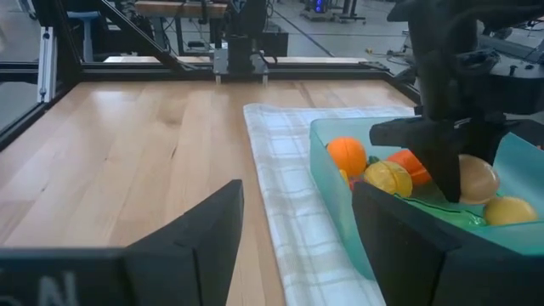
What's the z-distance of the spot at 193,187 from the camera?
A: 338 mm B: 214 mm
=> A: 338 mm
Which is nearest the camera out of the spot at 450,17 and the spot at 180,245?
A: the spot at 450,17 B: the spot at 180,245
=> B: the spot at 180,245
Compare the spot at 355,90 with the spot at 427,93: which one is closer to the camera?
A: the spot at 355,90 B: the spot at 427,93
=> B: the spot at 427,93
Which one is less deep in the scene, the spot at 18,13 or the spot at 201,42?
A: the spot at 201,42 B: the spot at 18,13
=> A: the spot at 201,42
